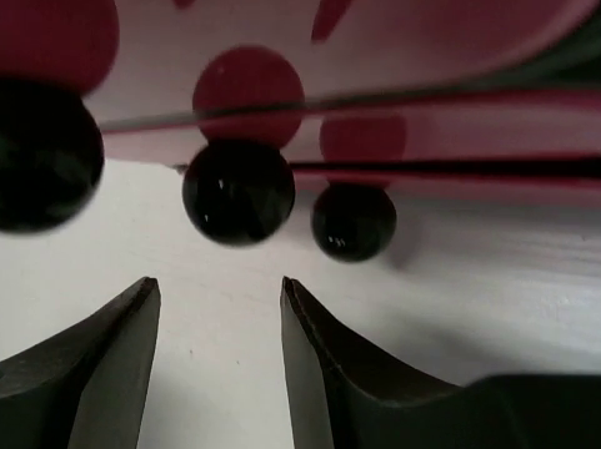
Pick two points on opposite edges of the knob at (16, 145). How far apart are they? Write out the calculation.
True span ≈ 2.7 cm
Edges: (12, 231), (20, 80)
Apparent span = √((20 - 12)² + (231 - 80)²) = 151 px
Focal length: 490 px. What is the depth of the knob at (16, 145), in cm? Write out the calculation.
Depth = focal length × true span / apparent span = 490 × 2.7 / 151 = 8.8 cm
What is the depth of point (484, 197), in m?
0.167
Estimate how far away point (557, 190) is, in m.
0.121
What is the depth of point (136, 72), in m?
0.080
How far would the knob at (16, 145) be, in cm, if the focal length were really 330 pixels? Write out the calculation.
Depth = focal length × true span / apparent span = 330 × 2.7 / 151 = 5.9 cm
